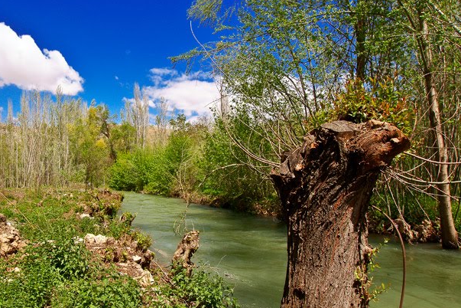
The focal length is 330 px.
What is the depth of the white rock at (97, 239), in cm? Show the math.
Endpoints: (83, 238), (107, 241)
Real span ≈ 37.2 cm
Apparent span = √((107 − 83)² + (241 − 238)²) = 24 px
Distance = focal length × real span ÷ apparent span = 330 × 37.2 ÷ 24 = 511.5 cm
